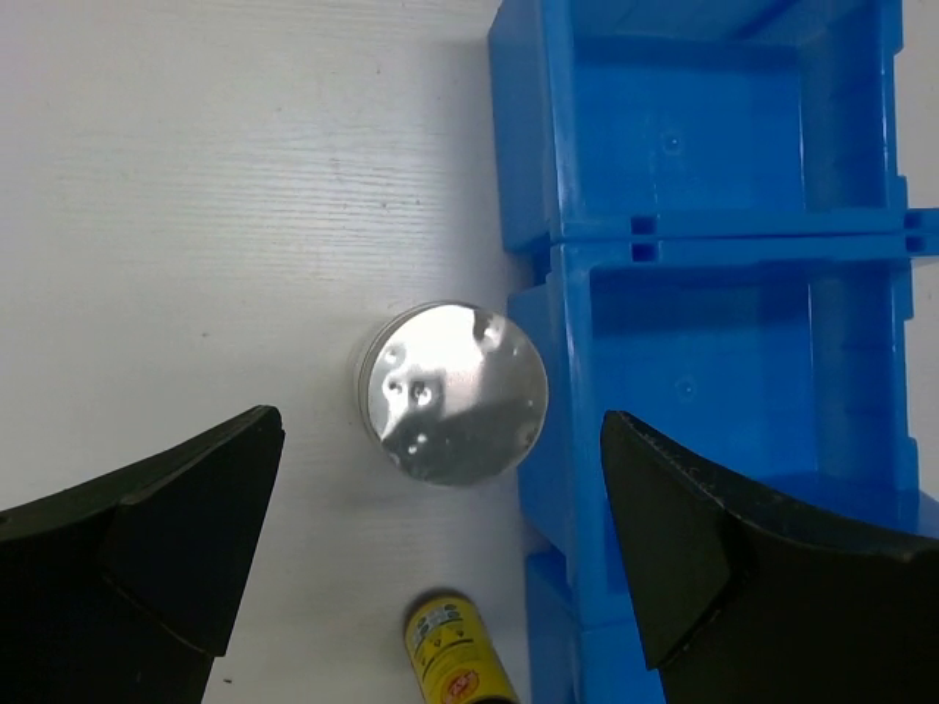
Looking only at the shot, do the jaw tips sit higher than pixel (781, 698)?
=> Yes.
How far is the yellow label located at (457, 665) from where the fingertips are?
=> Distance from the claw tips to the yellow label located at (457, 665) is estimated at 15.9 centimetres.
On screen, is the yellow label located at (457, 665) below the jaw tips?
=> Yes.
